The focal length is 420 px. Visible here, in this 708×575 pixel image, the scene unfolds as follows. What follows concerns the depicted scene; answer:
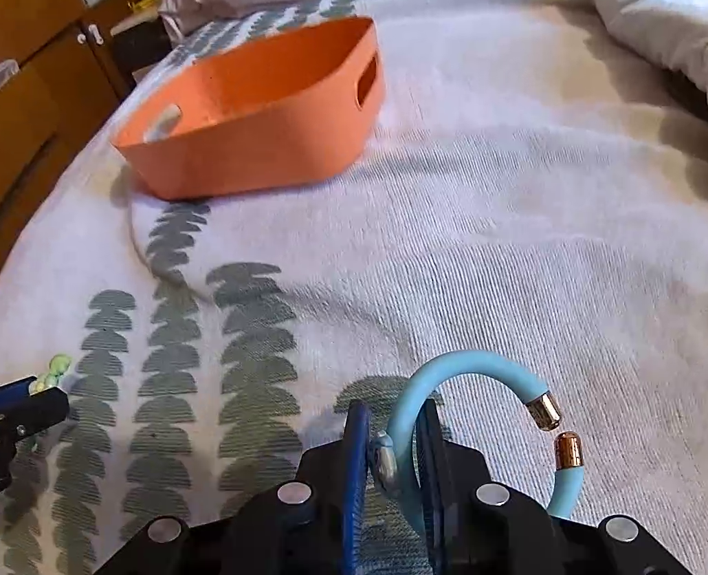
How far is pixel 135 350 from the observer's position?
24.0 centimetres

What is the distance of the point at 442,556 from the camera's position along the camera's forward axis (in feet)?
0.210

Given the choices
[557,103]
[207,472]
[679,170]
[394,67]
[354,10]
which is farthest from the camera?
[354,10]

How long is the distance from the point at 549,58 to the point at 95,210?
1.442 ft

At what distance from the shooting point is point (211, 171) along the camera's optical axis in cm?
26.7

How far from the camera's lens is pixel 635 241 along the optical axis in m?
0.182

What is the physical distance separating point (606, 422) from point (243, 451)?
157mm

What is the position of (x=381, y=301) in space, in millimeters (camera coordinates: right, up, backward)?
(12, -6, -193)

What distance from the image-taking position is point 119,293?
27.0cm

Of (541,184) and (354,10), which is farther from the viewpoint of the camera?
(354,10)

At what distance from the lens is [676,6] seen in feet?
0.786

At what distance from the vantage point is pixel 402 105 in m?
0.304

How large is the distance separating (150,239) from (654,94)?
416 mm

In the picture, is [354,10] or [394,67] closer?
[394,67]

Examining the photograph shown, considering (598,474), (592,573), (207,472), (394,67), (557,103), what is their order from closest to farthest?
(592,573) < (598,474) < (207,472) < (557,103) < (394,67)

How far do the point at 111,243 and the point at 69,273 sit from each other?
0.149ft

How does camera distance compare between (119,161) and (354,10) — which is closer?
(119,161)

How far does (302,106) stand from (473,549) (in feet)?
0.711

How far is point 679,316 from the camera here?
0.519ft

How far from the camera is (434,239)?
0.213m

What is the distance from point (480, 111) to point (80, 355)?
12.83 inches

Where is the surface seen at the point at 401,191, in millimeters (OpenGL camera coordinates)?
(27, 57, -246)

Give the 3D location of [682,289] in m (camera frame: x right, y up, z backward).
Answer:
(0.160, 0.001, -0.164)
